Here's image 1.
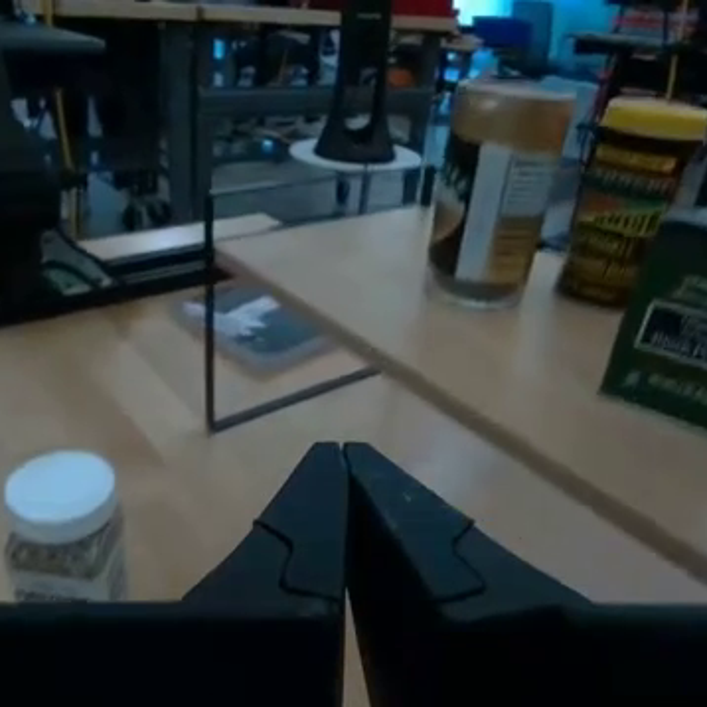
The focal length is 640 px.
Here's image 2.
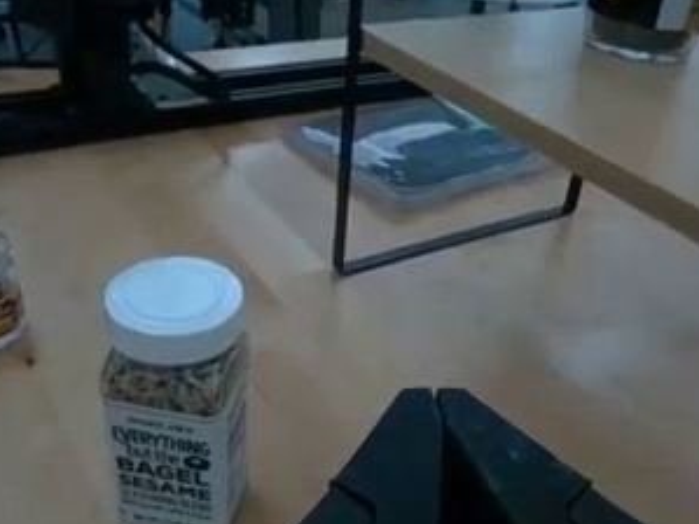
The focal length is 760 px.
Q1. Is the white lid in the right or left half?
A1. left

